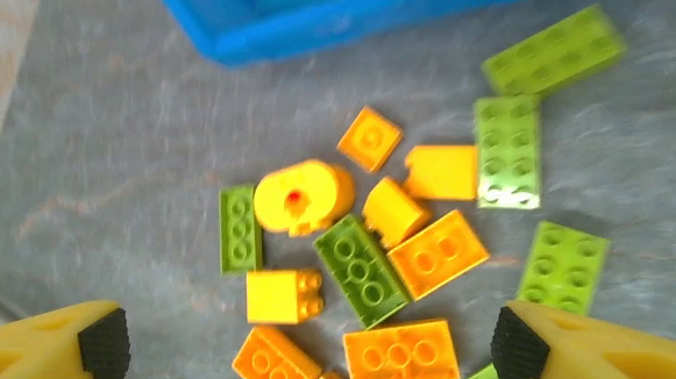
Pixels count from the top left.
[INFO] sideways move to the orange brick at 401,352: right: 5.4 centimeters
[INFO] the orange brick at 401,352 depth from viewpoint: 26.3 centimeters
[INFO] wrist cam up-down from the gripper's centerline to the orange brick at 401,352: down: 14.8 centimeters
